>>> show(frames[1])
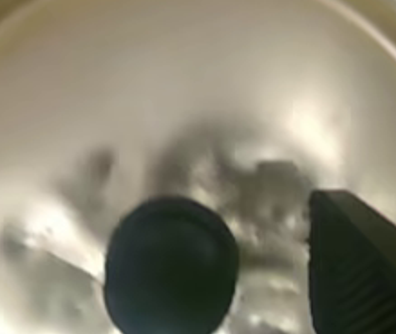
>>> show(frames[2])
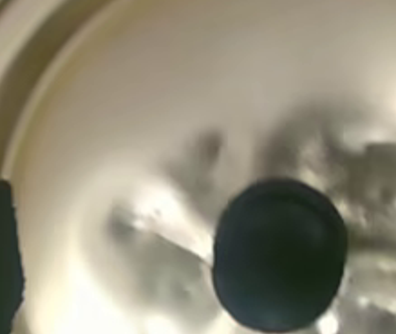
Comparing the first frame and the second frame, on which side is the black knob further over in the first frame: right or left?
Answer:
Left.
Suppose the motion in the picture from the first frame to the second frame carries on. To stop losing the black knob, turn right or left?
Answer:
Right.
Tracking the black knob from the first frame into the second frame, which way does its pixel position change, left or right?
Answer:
Right.
